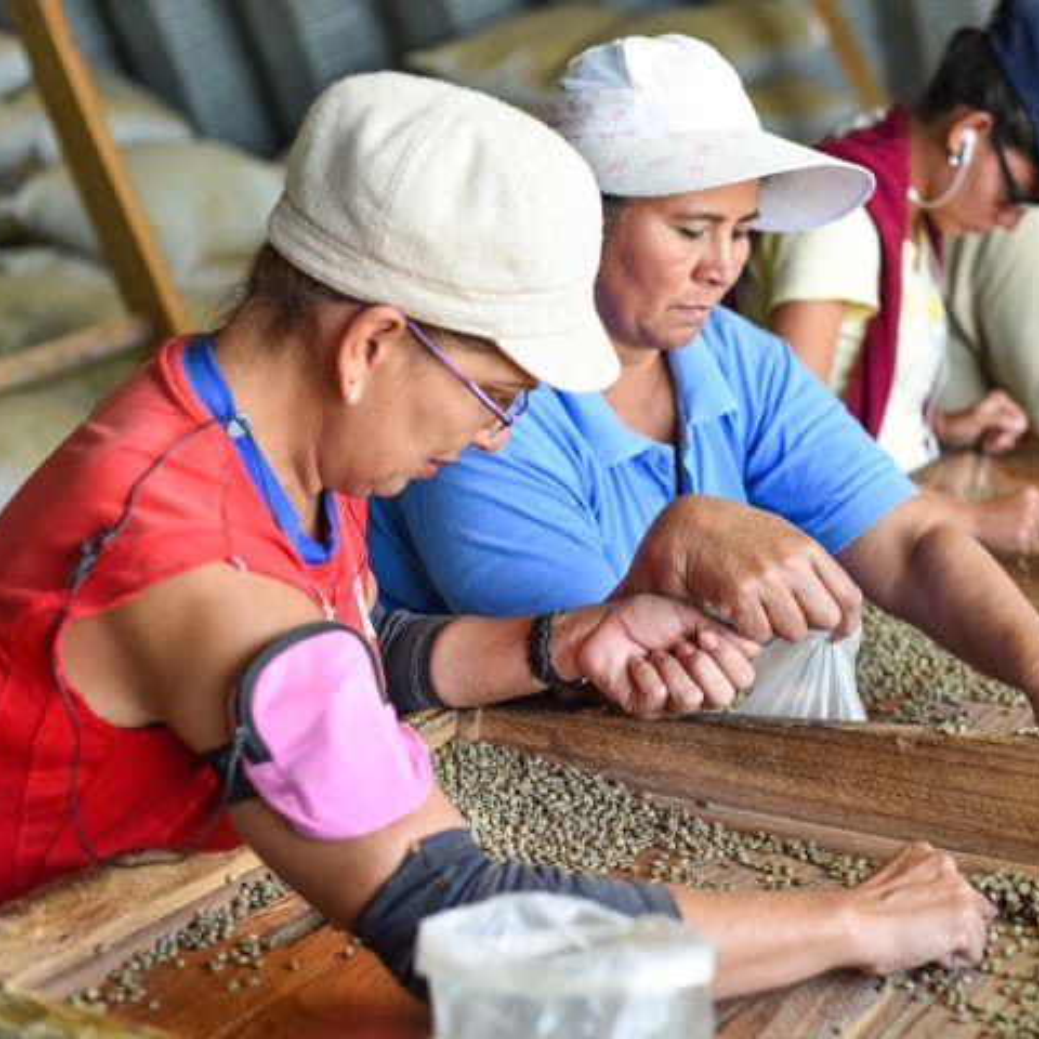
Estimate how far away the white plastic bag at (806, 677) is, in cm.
202.0
